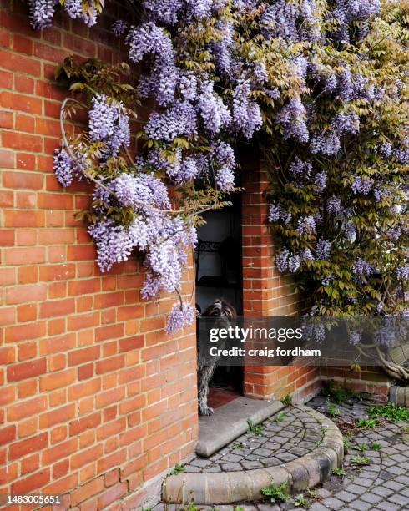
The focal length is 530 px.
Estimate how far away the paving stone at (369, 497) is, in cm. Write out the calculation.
Edges: (360, 495), (381, 499)
Physical size: about 15.1 cm
Apparent size = sqrt((381 - 360)^2 + (499 - 495)^2) = 21 px
Distance = focal length * physical size / apparent size = 530 * 15.1 / 21 = 381.1 cm
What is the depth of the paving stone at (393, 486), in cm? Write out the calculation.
Edges: (385, 482), (405, 488)
Physical size: about 15.5 cm
Apparent size = sqrt((405 - 385)^2 + (488 - 482)^2) = 21 px
Distance = focal length * physical size / apparent size = 530 * 15.5 / 21 = 391.2 cm
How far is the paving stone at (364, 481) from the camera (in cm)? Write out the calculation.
Edges: (354, 481), (373, 483)
Physical size: about 13.9 cm
Apparent size = sqrt((373 - 354)^2 + (483 - 481)^2) = 19 px
Distance = focal length * physical size / apparent size = 530 * 13.9 / 19 = 387.7 cm
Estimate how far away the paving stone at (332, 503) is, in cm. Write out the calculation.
Edges: (323, 504), (344, 504)
Physical size: about 14.8 cm
Apparent size = 344 - 323 = 21 px
Distance = focal length * physical size / apparent size = 530 * 14.8 / 21 = 373.5 cm
